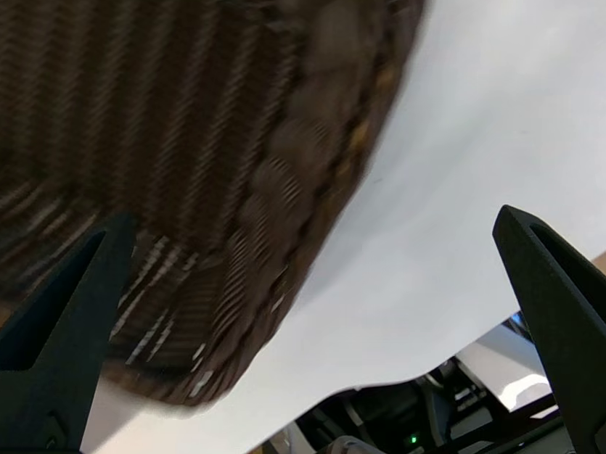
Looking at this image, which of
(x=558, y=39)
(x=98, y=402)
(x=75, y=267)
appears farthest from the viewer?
(x=98, y=402)

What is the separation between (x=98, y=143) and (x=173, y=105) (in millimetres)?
56

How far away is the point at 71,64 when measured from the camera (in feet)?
0.92

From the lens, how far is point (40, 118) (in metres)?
0.29

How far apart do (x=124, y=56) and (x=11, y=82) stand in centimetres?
7.9

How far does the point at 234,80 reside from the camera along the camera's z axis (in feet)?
0.90

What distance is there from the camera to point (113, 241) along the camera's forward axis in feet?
0.35

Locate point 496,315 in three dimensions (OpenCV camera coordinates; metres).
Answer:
(0.120, 0.055, 0.298)

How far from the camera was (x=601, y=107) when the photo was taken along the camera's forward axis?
10.51 inches

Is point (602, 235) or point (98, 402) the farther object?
point (98, 402)

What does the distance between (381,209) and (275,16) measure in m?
0.13

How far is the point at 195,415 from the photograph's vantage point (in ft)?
1.11

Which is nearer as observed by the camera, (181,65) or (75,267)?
(75,267)

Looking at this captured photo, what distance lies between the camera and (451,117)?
0.27 m

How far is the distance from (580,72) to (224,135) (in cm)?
19.9

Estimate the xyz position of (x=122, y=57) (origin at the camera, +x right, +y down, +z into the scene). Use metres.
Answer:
(-0.109, -0.102, 0.277)

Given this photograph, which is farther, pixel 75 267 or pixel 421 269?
pixel 421 269

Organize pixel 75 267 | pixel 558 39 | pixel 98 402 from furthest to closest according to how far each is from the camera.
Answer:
pixel 98 402 → pixel 558 39 → pixel 75 267

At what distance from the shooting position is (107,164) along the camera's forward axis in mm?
294

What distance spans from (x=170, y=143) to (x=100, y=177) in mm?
54

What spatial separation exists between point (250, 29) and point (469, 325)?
0.733 feet

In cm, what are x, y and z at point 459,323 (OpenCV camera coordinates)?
(9.9, 6.1, 30.2)

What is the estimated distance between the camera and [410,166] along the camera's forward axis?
283 millimetres
